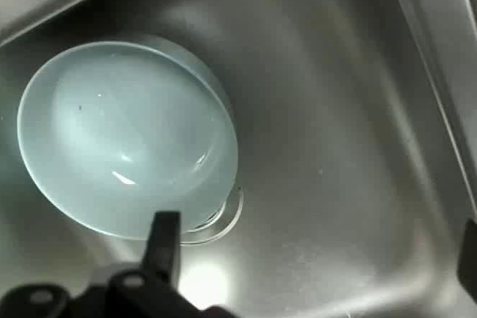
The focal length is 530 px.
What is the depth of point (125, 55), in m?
0.44
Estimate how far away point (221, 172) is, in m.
0.46
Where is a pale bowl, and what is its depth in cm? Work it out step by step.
Position in the image: (122, 135)
Endpoints: (21, 154), (234, 132)
Size in the image = √((234 − 21)² + (154 − 132)²) = 214 px
Real size ≈ 18.1 cm
Depth = focal length × real size ÷ size in the image = 530 × 18.1 ÷ 214 = 44.8 cm
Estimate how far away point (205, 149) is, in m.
0.47
